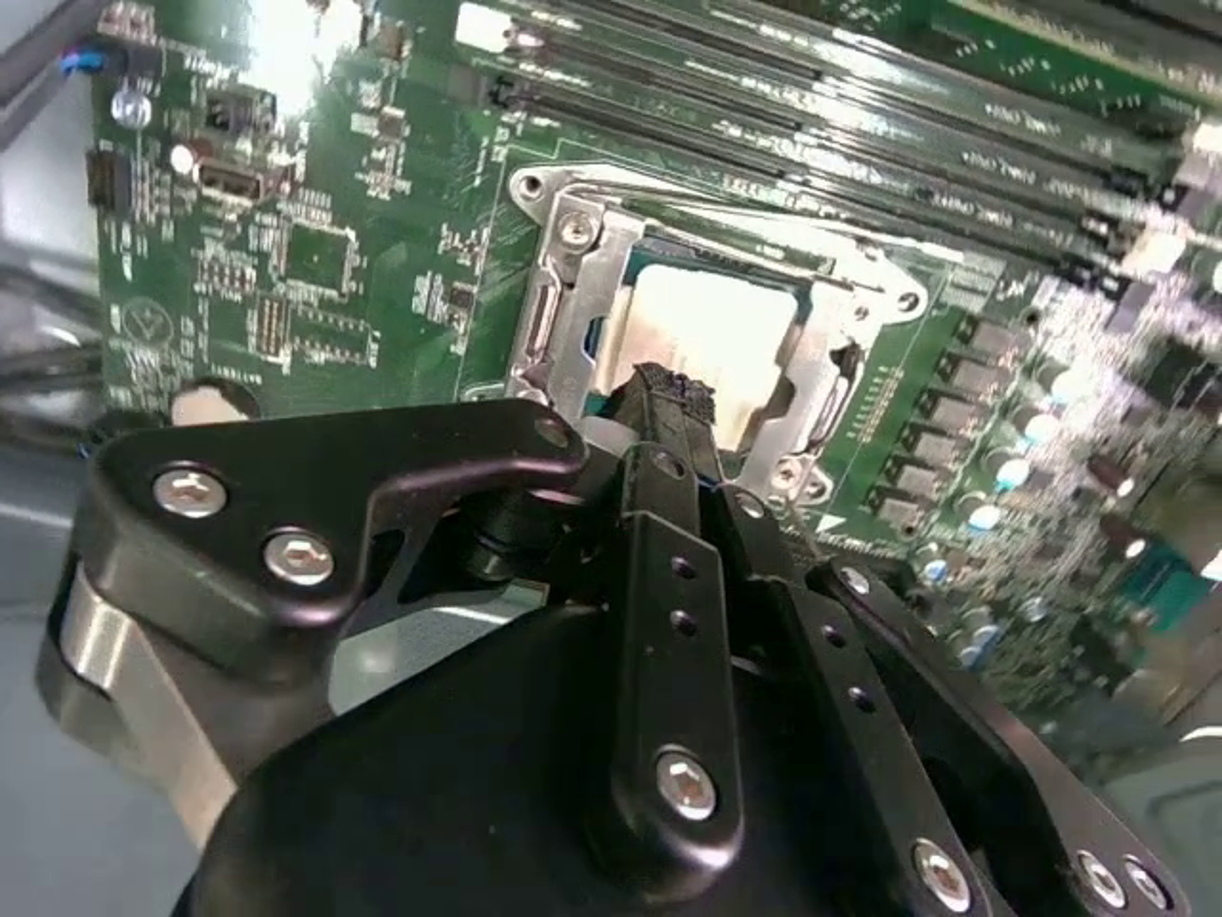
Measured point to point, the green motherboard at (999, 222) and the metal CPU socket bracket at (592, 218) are nine centimetres apart.
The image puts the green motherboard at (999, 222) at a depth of seventeen centimetres.
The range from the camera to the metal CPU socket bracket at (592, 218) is seventeen centimetres.
